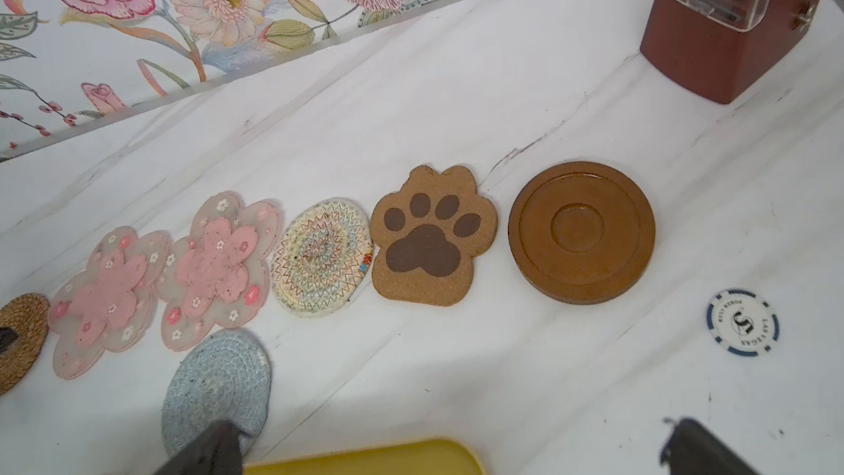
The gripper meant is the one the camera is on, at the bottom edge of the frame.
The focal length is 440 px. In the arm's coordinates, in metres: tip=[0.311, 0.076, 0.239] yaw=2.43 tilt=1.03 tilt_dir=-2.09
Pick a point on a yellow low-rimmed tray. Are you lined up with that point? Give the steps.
Yellow low-rimmed tray: at (449, 460)
Where the gripper would land if lowered straight down: (550, 460)
Error right in the picture ≈ -0.067 m
Error up in the picture ≈ 0.001 m
Picture right, in the arm's axes = (cos(yaw), sin(yaw)) = (cos(2.43), sin(2.43)) = (-0.757, 0.653)
Picture up, in the arm's axes = (-sin(yaw), cos(yaw)) = (-0.653, -0.757)
Move = error right * picture right + error up * picture up = -0.067 * (-0.757, 0.653) + 0.001 * (-0.653, -0.757) = (0.050, -0.045) m
Goal = tip + move = (0.311, 0.076) + (0.050, -0.045) = (0.361, 0.031) m
Distance to move = sqrt(0.050^2 + (-0.045)^2) = 0.067 m
Lined up (within 0.02 m)? 0.067 >= 0.02, so no
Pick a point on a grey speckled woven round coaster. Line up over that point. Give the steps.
Grey speckled woven round coaster: at (217, 387)
Where the gripper would land if lowered straight down: (550, 460)
Error right in the picture ≈ -0.273 m
Error up in the picture ≈ 0.054 m
Picture right, in the arm's axes = (cos(yaw), sin(yaw)) = (cos(2.43), sin(2.43)) = (-0.757, 0.653)
Picture up, in the arm's axes = (-sin(yaw), cos(yaw)) = (-0.653, -0.757)
Move = error right * picture right + error up * picture up = -0.273 * (-0.757, 0.653) + 0.054 * (-0.653, -0.757) = (0.171, -0.219) m
Goal = tip + move = (0.311, 0.076) + (0.171, -0.219) = (0.482, -0.143) m
Distance to move = sqrt(0.171^2 + (-0.219)^2) = 0.278 m
Lined up to begin with (within 0.02 m)? 0.278 >= 0.02, so no
